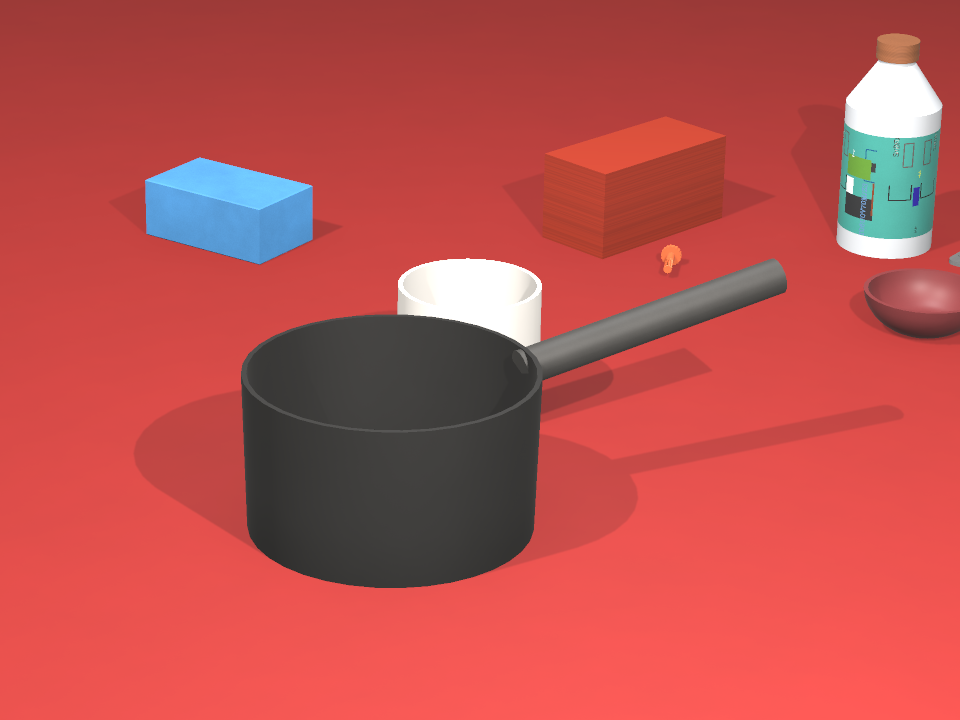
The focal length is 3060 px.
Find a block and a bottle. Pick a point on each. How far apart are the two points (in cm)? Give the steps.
Block: pixel (633, 186), depth: about 215.9 cm
Bottle: pixel (890, 156), depth: about 214.0 cm
Difference in the image plane: about 18.0 cm
Depth difference = 215.9 - 214.0 = 1.9 cm
Straight-line distance = sqrt(difference in the image plane^2 + depth difference^2) = sqrt(18.0^2 + 1.9^2) = 18.1 cm
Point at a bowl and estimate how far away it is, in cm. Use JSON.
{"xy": [916, 301], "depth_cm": 207.2}
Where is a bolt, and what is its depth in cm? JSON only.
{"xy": [670, 257], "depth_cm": 213.6}
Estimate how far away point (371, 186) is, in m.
2.29
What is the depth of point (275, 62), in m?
2.57
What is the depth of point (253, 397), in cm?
168.7
